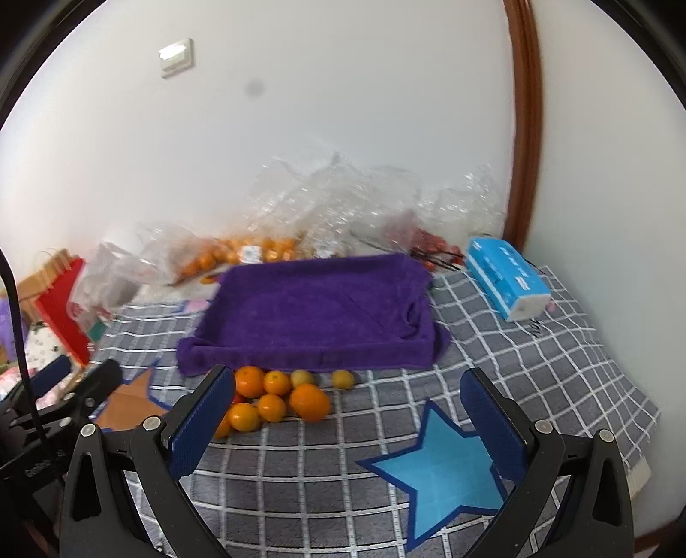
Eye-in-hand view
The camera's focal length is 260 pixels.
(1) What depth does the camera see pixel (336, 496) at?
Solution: 19.4 cm
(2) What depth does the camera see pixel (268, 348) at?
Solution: 31.0 cm
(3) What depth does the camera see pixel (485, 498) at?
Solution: 17.4 cm
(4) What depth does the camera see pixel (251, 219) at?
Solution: 51.6 cm
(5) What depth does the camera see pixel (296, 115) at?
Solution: 44.8 cm
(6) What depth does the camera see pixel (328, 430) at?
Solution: 25.9 cm
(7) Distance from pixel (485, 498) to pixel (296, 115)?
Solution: 67.4 cm
